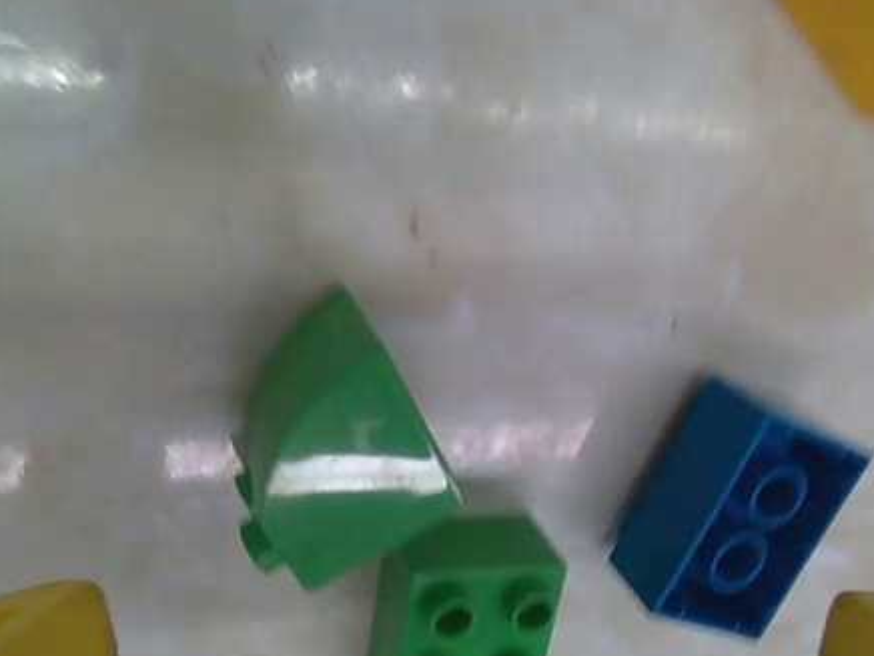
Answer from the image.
If this photo were mirrored left-to-right, would the blue lego at (734, 504) appear on the left or right of the sloped green lego at (345, 444)? Format: JSON
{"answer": "left"}
Looking through the camera, which side of the blue lego at (734, 504) does the sloped green lego at (345, 444) not sit on, left or right? Format: JSON
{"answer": "right"}
